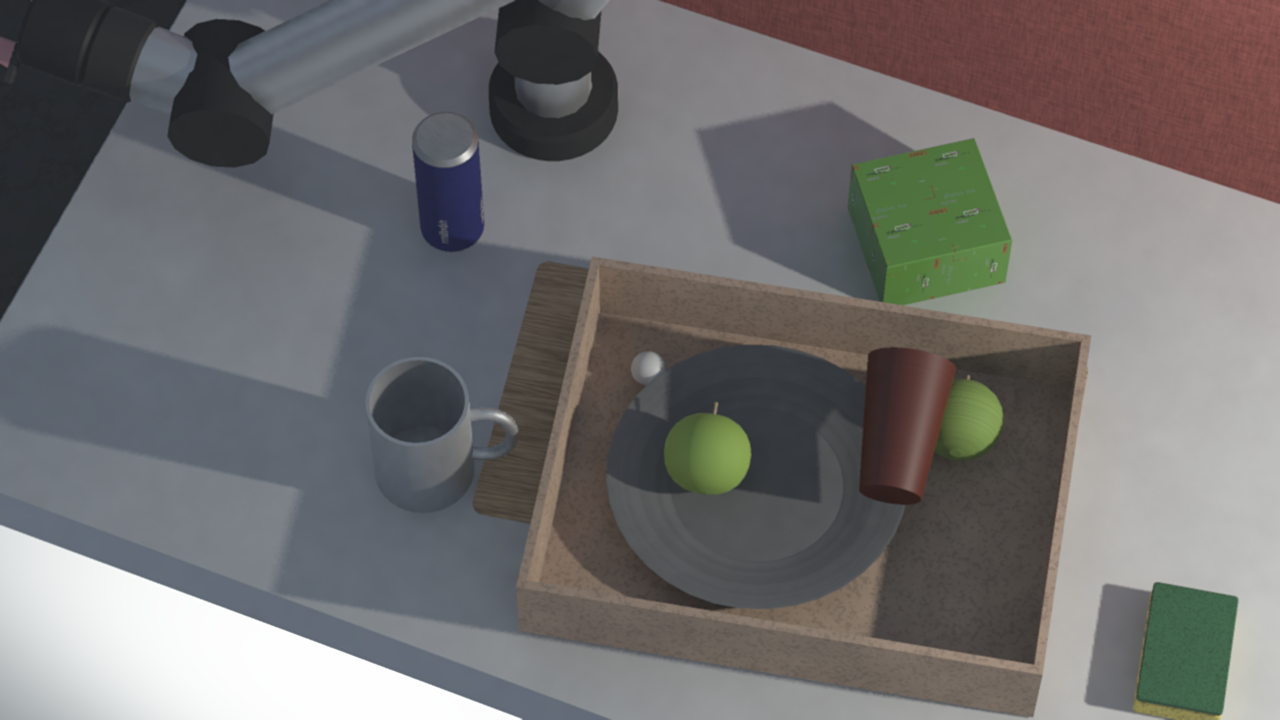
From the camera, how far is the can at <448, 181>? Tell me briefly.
Close to 2.86 meters.

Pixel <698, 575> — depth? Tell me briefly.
The depth is 2.78 meters.

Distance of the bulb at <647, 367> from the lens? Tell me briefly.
It's about 2.86 meters away.

